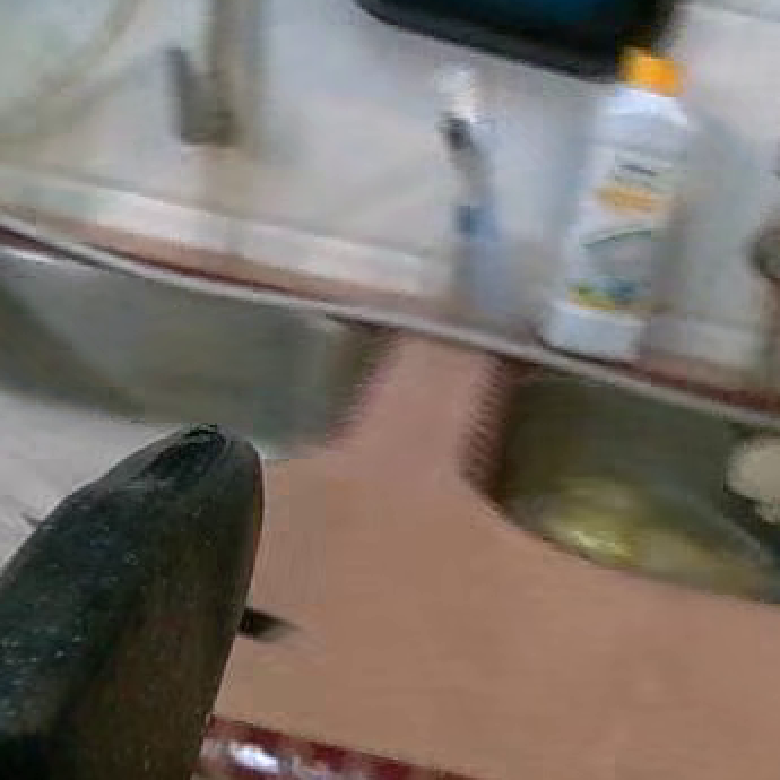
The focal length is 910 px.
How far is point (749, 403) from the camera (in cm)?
68.9
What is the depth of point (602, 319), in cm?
69.0
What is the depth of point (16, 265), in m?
0.72
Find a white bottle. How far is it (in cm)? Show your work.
Position in the image: (627, 211)
Edges: (584, 357), (665, 58)
Size in the image = sqrt((665 - 584)^2 + (357 - 58)^2) = 310 px
Actual size ≈ 22.3 cm
Distance = focal length * actual size / size in the image = 910 * 22.3 / 310 = 65.5 cm
